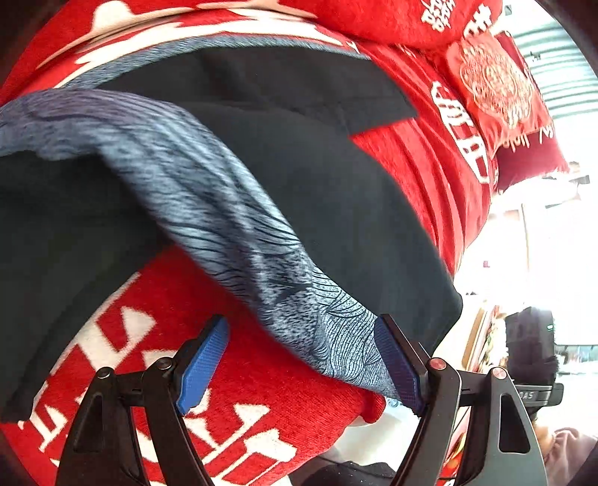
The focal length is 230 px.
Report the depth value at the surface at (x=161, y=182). about 8.9 cm
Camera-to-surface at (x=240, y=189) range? about 10.0 cm
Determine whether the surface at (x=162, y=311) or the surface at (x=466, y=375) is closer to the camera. the surface at (x=466, y=375)
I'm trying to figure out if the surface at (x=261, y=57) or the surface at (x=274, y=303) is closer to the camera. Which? the surface at (x=274, y=303)
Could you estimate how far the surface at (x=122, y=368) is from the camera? about 9.2 cm
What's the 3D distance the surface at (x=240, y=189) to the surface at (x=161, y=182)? about 3.8 cm
